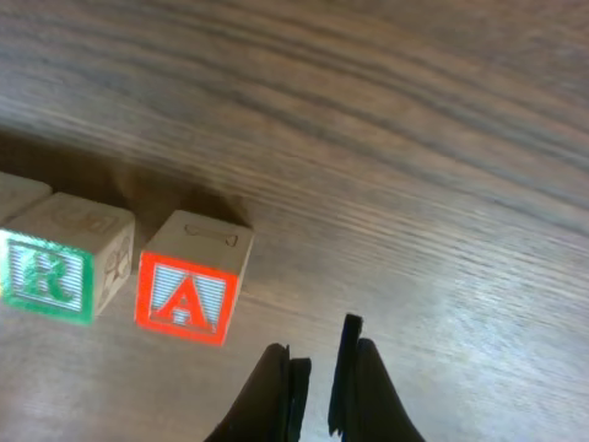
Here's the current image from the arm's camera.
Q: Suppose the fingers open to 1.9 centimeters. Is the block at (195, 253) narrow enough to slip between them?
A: No.
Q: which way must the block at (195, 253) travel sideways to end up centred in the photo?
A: right
